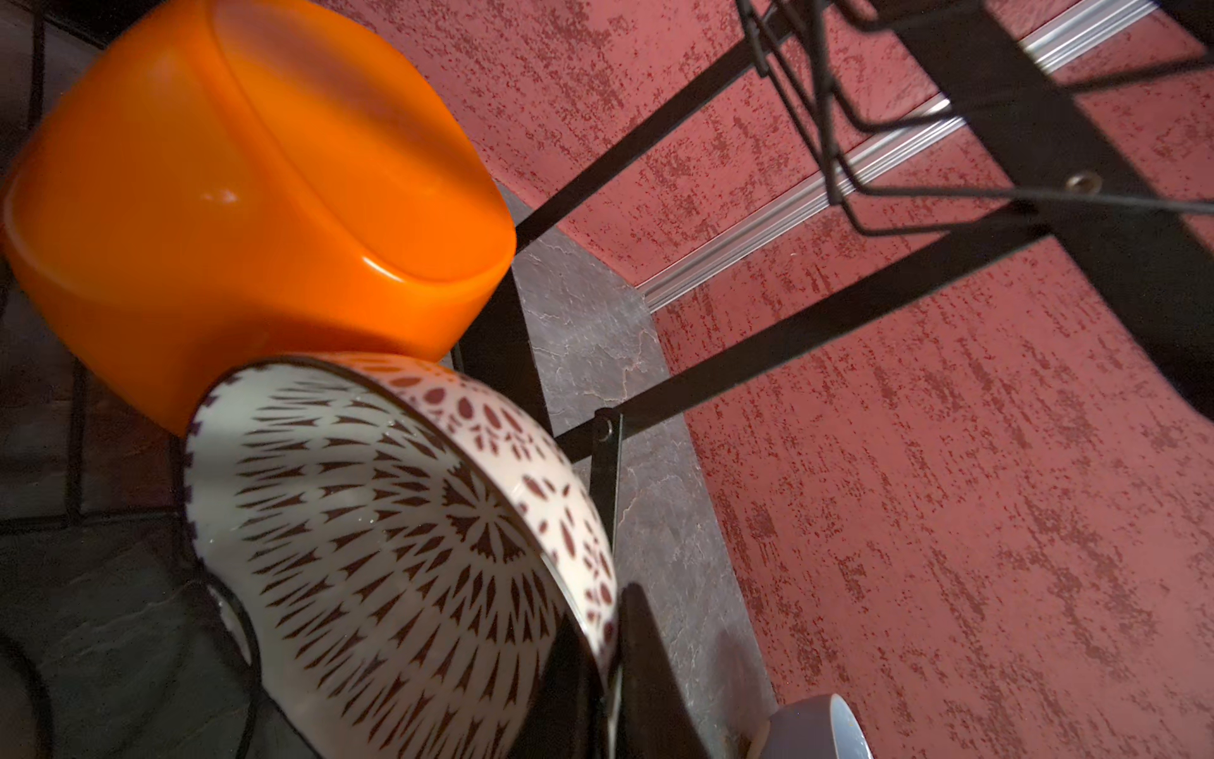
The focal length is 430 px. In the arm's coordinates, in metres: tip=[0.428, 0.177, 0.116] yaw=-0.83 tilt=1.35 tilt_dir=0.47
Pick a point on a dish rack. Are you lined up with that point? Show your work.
Dish rack: pixel (1077, 193)
Where the gripper would land if lowered straight down: (419, 661)
Error right in the image ≈ 0.026 m
Error up in the image ≈ 0.064 m
Image right, in the arm's axes = (cos(yaw), sin(yaw)) = (cos(-0.83), sin(-0.83)) = (0.675, -0.738)
Image up, in the arm's axes = (-sin(yaw), cos(yaw)) = (0.738, 0.675)
Move = error right * image right + error up * image up = 0.026 * (0.675, -0.738) + 0.064 * (0.738, 0.675) = (0.065, 0.024) m
Goal = tip + move = (0.428, 0.177) + (0.065, 0.024) = (0.493, 0.201) m
Distance to move = sqrt(0.065^2 + 0.024^2) = 0.069 m
Lined up (within 0.02 m)? 0.069 >= 0.02, so no
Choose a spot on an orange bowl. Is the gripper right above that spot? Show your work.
Orange bowl: pixel (255, 201)
Where the gripper would land if lowered straight down: (419, 661)
Error right in the image ≈ -0.092 m
Error up in the image ≈ 0.055 m
Image right, in the arm's axes = (cos(yaw), sin(yaw)) = (cos(-0.83), sin(-0.83)) = (0.675, -0.738)
Image up, in the arm's axes = (-sin(yaw), cos(yaw)) = (0.738, 0.675)
Move = error right * image right + error up * image up = -0.092 * (0.675, -0.738) + 0.055 * (0.738, 0.675) = (-0.022, 0.105) m
Goal = tip + move = (0.428, 0.177) + (-0.022, 0.105) = (0.406, 0.282) m
Distance to move = sqrt((-0.022)^2 + 0.105^2) = 0.107 m
Lined up (within 0.02 m)? 0.107 >= 0.02, so no
